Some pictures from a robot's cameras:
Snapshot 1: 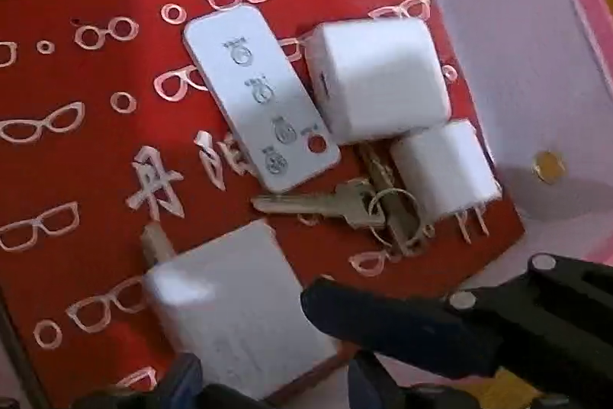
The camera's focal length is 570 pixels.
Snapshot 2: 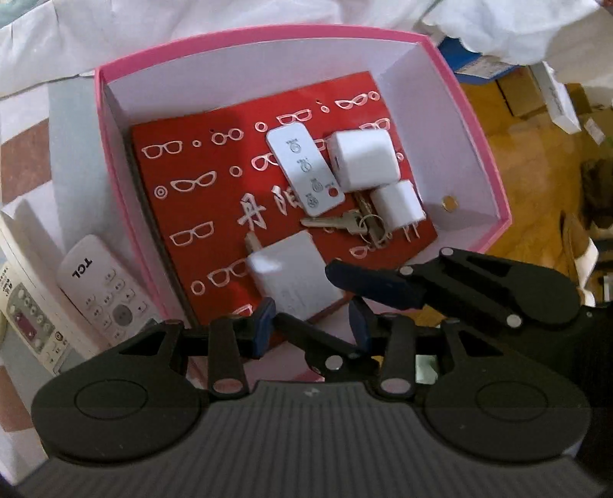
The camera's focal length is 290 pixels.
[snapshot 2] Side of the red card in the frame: left.
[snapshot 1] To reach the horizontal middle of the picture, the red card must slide right.
